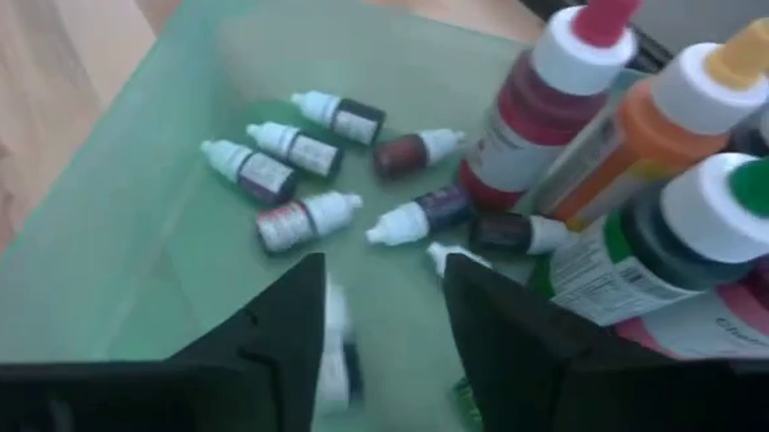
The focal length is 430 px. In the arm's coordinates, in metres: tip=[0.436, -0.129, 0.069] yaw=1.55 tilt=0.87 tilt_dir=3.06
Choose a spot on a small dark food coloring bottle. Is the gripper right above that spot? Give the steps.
Small dark food coloring bottle: pixel (265, 178)
Going straight down, the gripper lands at: (354, 334)
Gap right in the picture ~ -0.040 m
Gap up in the picture ~ 0.063 m
Picture right, in the arm's axes = (cos(yaw), sin(yaw)) = (cos(1.55), sin(1.55)) = (0.021, 1.000)
Picture up, in the arm's axes = (-sin(yaw), cos(yaw)) = (-1.000, 0.021)
Move = gap right * picture right + gap up * picture up = -0.040 * (0.021, 1.000) + 0.063 * (-1.000, 0.021) = (-0.064, -0.039) m
New position = tip + move = (0.436, -0.129) + (-0.064, -0.039) = (0.372, -0.168) m
Length of the move = sqrt((-0.064)**2 + (-0.039)**2) = 0.075 m
Lined up (within 0.02 m)? 0.075 >= 0.02, so no
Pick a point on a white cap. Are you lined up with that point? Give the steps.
White cap: pixel (578, 67)
Going straight down, the gripper lands at: (354, 334)
Gap right in the picture ~ 0.062 m
Gap up in the picture ~ 0.063 m
Picture right, in the arm's axes = (cos(yaw), sin(yaw)) = (cos(1.55), sin(1.55)) = (0.021, 1.000)
Picture up, in the arm's axes = (-sin(yaw), cos(yaw)) = (-1.000, 0.021)
Move = gap right * picture right + gap up * picture up = 0.062 * (0.021, 1.000) + 0.063 * (-1.000, 0.021) = (-0.062, 0.063) m
New position = tip + move = (0.436, -0.129) + (-0.062, 0.063) = (0.374, -0.066) m
Length of the move = sqrt((-0.062)**2 + 0.063**2) = 0.088 m
Lined up (within 0.02 m)? 0.088 >= 0.02, so no
